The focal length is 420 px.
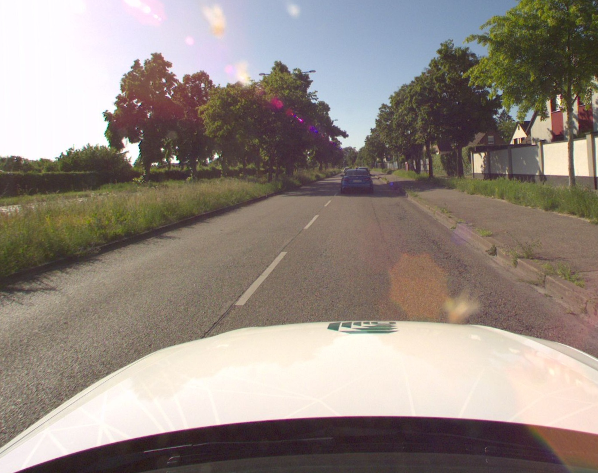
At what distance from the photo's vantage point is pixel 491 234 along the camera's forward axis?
8.10 meters

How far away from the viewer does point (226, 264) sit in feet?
23.8

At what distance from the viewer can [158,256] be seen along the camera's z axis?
27.6 ft

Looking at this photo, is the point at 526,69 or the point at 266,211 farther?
the point at 266,211

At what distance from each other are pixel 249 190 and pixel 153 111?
26.6 m

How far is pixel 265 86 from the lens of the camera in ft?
104

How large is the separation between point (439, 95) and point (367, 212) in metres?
12.2

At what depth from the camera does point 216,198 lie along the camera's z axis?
17073 millimetres

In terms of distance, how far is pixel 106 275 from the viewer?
7.18m

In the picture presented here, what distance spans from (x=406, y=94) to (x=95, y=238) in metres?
20.7

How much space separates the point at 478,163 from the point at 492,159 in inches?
138

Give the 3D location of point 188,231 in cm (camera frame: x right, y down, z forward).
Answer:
(-289, -21, 1189)

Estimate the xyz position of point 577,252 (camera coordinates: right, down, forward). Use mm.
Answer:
(4218, 267, 5984)

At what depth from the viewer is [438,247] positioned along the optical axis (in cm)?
785

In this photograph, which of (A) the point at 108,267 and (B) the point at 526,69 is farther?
(B) the point at 526,69

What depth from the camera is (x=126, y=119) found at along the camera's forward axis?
43905 millimetres

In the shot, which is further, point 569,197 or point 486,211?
point 486,211

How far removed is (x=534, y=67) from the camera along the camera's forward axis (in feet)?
29.9

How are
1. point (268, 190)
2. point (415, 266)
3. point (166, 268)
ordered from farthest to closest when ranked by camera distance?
point (268, 190) → point (166, 268) → point (415, 266)

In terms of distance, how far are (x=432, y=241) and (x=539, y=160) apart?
14.1 metres

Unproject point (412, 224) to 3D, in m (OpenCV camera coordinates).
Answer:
(3.14, -0.33, 11.33)

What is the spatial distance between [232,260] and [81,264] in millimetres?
2781

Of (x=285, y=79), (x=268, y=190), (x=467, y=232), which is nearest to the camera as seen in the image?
(x=467, y=232)
